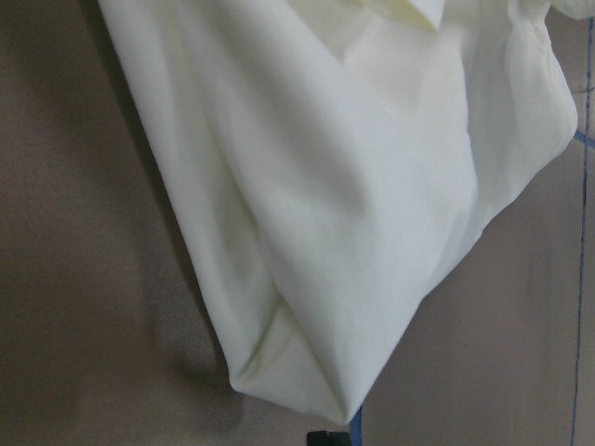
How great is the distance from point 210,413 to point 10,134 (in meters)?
0.109

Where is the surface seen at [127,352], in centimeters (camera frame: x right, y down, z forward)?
(-5.3, 4.0, 13.4)

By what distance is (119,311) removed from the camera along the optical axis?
132mm

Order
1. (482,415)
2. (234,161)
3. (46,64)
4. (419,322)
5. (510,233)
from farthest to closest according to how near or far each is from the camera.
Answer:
(510,233) > (482,415) > (419,322) > (234,161) > (46,64)

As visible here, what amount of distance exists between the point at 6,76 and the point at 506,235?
1.075 feet

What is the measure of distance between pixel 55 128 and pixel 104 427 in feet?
0.292

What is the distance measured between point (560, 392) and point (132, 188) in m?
0.493

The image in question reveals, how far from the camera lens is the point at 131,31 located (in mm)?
129

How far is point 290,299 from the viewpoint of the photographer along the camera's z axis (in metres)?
0.152

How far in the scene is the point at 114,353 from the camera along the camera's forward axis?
132 mm

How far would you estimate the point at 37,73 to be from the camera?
11.5 centimetres

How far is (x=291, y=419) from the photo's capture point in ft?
0.599

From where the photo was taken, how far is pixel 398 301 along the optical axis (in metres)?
0.164

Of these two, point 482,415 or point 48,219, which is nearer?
point 48,219

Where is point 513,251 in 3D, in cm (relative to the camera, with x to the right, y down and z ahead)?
(17.2, 2.1, 34.6)

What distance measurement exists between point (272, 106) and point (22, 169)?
0.078 m

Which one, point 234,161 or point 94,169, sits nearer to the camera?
point 94,169

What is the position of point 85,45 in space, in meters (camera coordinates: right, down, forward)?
(-0.061, -0.052, 0.124)

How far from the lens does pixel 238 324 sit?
155 mm

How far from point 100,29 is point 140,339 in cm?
9.5

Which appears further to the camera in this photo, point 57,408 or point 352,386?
point 352,386

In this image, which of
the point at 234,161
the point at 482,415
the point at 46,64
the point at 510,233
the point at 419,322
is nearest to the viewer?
the point at 46,64

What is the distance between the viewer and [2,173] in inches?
4.32
